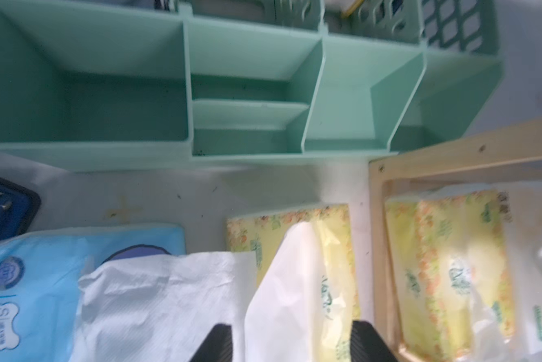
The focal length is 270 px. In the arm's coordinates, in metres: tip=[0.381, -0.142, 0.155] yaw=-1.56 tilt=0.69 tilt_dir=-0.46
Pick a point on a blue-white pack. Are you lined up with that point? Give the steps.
Blue-white pack: pixel (23, 273)
Spot straight below the gripper: (247, 277)
Error right in the picture ≈ -0.115 m
Error up in the picture ≈ 0.008 m
Picture right, in the arm's axes = (cos(yaw), sin(yaw)) = (cos(-1.56), sin(-1.56)) = (0.011, -1.000)
Picture up, in the arm's axes = (-sin(yaw), cos(yaw)) = (1.000, 0.011)
Move = error right * picture right + error up * picture up = -0.115 * (0.011, -1.000) + 0.008 * (1.000, 0.011) = (0.007, 0.115) m
Goal = tip + move = (0.381, -0.142) + (0.007, 0.115) = (0.388, -0.027) m
Distance to move = sqrt(0.007^2 + 0.115^2) = 0.115 m
Lined up (within 0.02 m)? 0.115 >= 0.02, so no
